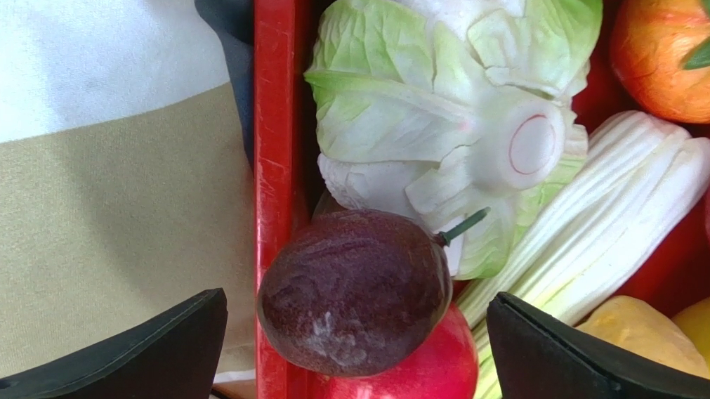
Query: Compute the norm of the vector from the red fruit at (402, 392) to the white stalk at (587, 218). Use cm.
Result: Roughly 11.7 centimetres in a straight line.
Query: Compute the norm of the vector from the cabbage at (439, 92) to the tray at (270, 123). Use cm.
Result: Roughly 6.0 centimetres in a straight line.
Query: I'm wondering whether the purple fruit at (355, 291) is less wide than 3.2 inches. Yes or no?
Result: Yes
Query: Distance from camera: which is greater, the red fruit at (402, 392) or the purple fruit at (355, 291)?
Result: The red fruit is further.
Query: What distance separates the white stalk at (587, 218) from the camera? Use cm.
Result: About 20.8 centimetres from the camera.
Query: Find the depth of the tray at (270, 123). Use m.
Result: I'd estimate 0.163 metres.
